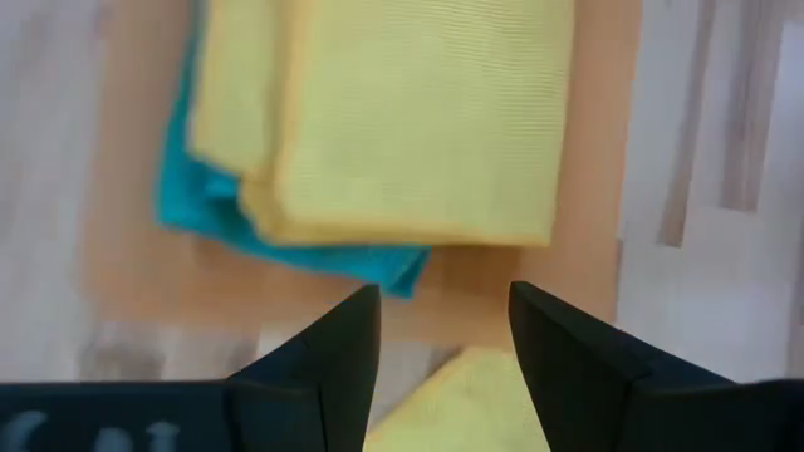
Q: How far does the yellow towel located at column 467, row 413 sit to either side of the jaws? I need it in centimetres.
A: Right 2.2 cm
Q: From the wrist camera view, how far is the fabric located at column 417, row 161 from the fingertips? I need it in centimetres.
A: ~8.1 cm
Q: In the approach direction, what's the distance between the fingertips and the yellow towel located at column 467, row 413? I need it in centimetres.
A: ~7.3 cm
Q: To point directly at the yellow towel located at column 467, row 413, which way does the arm need to shift in the wrist camera view, upward or downward?
A: Down
